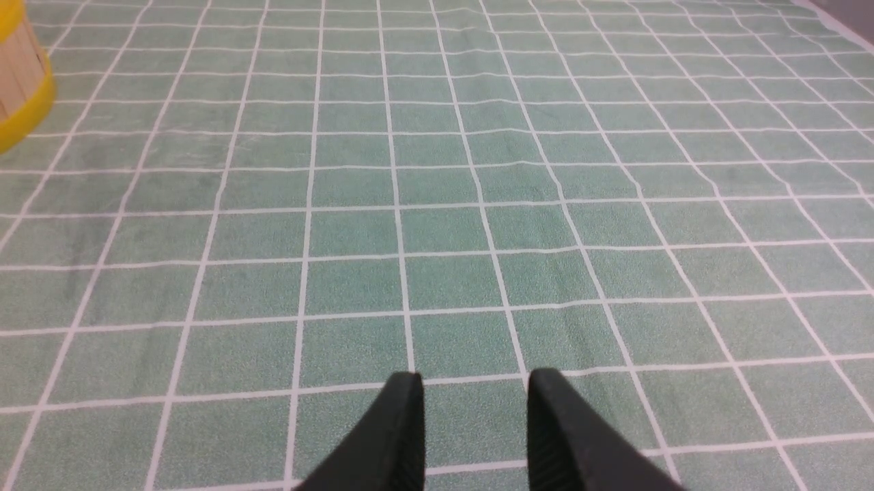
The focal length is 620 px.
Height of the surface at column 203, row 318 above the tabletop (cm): 0.0
